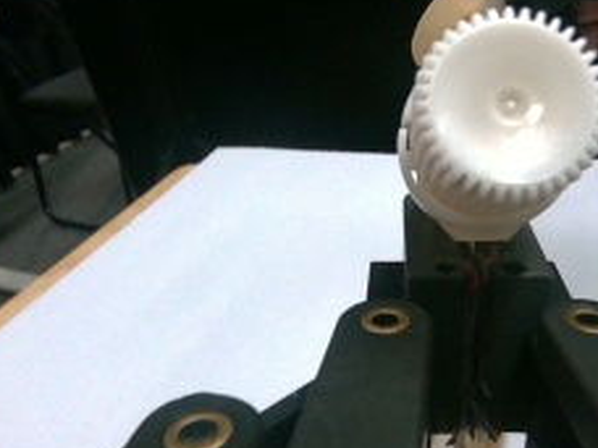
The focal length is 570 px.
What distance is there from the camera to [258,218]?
59.6 cm

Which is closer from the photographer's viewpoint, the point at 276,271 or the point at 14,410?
the point at 14,410

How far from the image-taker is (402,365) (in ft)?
0.215

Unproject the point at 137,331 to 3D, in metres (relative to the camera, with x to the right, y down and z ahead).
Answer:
(-0.125, 0.086, 0.485)

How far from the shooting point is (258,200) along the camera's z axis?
0.628 metres

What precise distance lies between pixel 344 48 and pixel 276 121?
29.7 cm

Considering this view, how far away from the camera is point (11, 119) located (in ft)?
7.959

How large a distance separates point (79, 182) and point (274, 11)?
1299mm

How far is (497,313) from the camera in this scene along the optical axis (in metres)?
0.078

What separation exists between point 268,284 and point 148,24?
1190 millimetres

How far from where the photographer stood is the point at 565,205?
50.1 cm

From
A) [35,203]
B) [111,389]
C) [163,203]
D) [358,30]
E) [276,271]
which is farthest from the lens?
[35,203]

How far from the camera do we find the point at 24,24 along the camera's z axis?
5.360ft

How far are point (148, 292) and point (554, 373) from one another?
491 millimetres

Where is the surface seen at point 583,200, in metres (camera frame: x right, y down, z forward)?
(0.268, -0.022, 0.500)

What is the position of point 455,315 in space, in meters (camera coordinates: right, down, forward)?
(0.023, 0.013, 0.080)

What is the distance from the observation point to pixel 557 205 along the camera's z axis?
1.652ft

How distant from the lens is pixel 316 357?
0.414 meters

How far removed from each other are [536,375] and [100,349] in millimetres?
444

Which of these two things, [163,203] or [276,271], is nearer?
[276,271]

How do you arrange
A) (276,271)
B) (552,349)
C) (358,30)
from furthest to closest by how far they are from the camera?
1. (358,30)
2. (276,271)
3. (552,349)

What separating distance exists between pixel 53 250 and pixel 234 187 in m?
1.433

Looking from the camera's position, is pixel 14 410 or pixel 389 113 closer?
pixel 14 410
